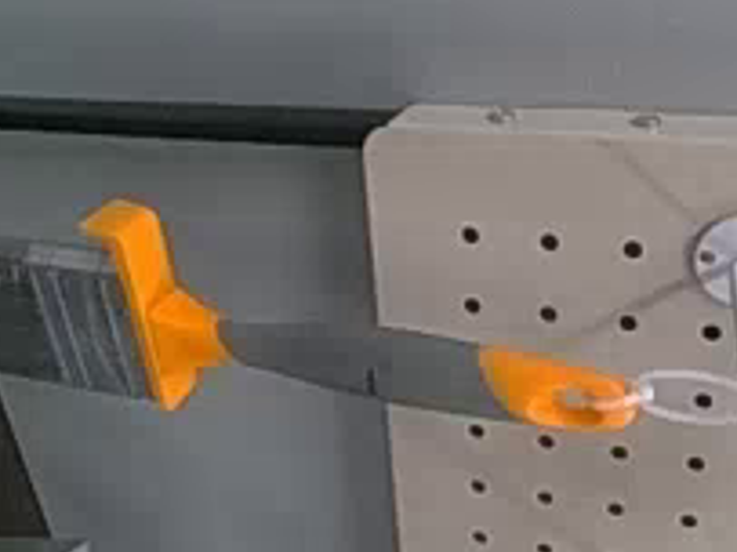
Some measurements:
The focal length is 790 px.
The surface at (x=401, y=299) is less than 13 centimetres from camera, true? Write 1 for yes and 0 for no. 0
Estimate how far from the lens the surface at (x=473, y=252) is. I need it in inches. 11.2 inches
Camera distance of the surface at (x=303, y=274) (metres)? 0.358 metres
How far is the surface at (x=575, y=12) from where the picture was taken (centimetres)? 25.9 centimetres
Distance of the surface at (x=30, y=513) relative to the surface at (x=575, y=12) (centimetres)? 44.9 centimetres
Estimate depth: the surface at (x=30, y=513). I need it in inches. 20.5 inches
